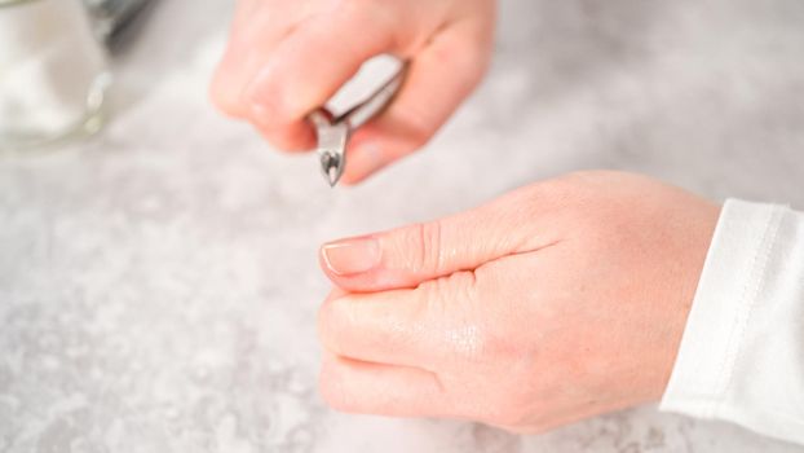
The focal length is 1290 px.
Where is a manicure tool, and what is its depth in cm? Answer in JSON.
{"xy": [348, 126], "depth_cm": 32.5}
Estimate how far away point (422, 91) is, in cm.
33.5
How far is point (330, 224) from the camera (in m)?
0.34
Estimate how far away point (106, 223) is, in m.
0.34
